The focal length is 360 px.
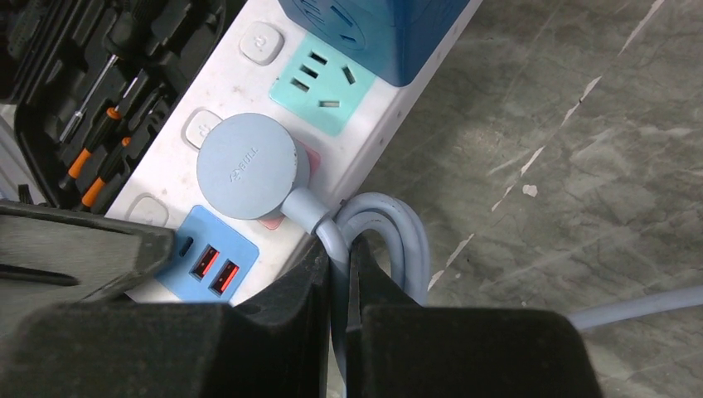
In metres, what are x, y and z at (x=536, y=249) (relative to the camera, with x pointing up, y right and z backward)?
(-0.027, 0.093, -0.187)

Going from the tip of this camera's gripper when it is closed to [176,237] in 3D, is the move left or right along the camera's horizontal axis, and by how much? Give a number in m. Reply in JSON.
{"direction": "left", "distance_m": 0.064}

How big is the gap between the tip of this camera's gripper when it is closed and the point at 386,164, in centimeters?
8.2

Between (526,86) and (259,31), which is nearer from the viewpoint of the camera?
(259,31)

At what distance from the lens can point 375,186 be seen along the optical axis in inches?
8.73

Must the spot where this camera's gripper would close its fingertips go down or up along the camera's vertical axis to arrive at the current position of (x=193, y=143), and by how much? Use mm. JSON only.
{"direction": "up", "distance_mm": 39}

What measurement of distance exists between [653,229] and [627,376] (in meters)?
0.073

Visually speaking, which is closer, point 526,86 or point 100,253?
point 100,253

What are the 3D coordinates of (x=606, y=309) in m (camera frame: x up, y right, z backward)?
(-0.055, 0.122, -0.176)

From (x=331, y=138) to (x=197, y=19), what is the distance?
0.184 metres

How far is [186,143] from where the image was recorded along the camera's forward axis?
141 mm

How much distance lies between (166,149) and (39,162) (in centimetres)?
28.3

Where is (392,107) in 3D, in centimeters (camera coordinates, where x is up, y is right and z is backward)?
(3.4, 1.3, -13.4)

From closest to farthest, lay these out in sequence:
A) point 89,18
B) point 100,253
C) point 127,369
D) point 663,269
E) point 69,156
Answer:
point 127,369, point 100,253, point 663,269, point 89,18, point 69,156

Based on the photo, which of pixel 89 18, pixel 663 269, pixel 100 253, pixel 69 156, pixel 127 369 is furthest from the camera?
pixel 69 156

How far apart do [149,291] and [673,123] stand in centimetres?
23.6

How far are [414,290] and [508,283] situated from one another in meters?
0.084

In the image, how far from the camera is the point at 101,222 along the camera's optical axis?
0.427 feet

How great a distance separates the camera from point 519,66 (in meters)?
0.185

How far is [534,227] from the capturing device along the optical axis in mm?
187

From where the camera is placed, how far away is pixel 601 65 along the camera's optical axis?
0.170 m

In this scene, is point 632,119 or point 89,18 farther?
point 89,18

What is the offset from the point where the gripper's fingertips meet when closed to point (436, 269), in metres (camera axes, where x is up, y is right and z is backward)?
(-0.023, 0.051, -0.060)

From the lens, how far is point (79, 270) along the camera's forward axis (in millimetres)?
128

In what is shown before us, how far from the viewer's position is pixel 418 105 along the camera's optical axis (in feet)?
0.682

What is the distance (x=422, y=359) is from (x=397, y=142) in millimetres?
191

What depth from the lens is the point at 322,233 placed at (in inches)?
4.57
